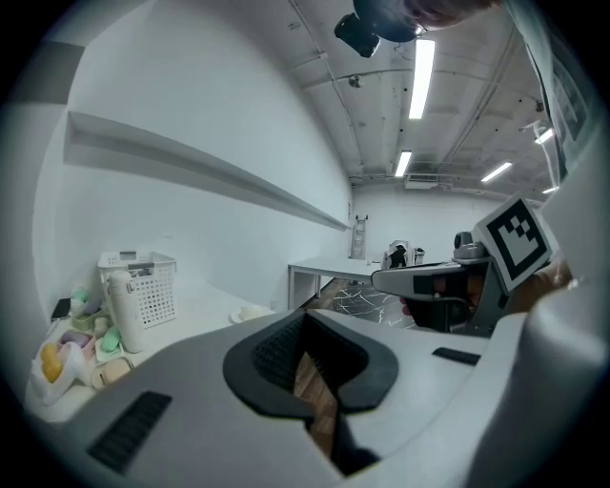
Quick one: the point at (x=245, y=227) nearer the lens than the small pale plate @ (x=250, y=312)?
nope
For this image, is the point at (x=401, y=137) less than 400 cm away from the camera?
yep
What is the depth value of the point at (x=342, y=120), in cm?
about 195 cm
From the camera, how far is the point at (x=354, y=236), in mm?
about 4761 mm
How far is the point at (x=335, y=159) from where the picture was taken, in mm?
about 2727 mm
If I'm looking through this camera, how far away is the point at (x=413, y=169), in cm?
about 335 cm
